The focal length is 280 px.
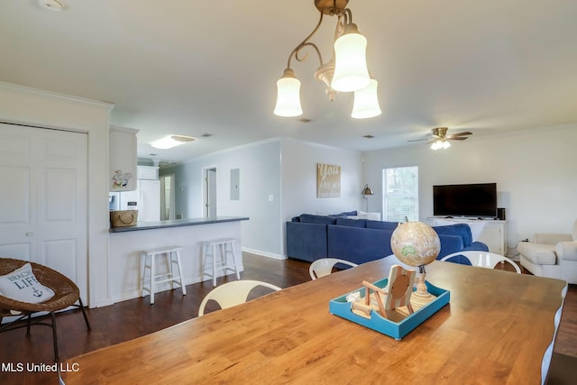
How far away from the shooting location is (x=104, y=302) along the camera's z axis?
3.10 m

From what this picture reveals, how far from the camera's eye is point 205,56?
86.0 inches

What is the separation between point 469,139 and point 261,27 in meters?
5.24

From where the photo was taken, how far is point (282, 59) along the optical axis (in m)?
2.24

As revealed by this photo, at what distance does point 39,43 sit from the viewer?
1972mm

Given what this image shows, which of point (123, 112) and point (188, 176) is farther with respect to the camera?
point (188, 176)

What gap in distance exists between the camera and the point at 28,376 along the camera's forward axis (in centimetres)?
186

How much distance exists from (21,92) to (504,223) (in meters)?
6.90

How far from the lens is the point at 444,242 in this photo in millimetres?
3268

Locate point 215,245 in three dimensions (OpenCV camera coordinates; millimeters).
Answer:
(-1031, 755, 3951)

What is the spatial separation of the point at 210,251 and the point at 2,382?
241 cm

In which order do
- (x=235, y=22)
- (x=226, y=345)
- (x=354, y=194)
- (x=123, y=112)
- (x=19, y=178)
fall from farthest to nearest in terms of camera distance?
(x=354, y=194) → (x=123, y=112) → (x=19, y=178) → (x=235, y=22) → (x=226, y=345)

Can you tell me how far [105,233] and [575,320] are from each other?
481 centimetres

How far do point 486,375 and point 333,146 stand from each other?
5718 mm

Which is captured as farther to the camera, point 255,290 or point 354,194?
point 354,194

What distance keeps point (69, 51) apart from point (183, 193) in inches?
250

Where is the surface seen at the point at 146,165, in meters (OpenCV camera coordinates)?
(-4.06, -0.77, 7.96)

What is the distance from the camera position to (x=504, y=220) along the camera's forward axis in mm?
5012

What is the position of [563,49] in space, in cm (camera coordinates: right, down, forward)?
(212, -110, 214)

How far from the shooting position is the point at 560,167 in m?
4.62

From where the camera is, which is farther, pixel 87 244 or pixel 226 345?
pixel 87 244

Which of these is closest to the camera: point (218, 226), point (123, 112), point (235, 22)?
point (235, 22)

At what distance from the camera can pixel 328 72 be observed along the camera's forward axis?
122 cm
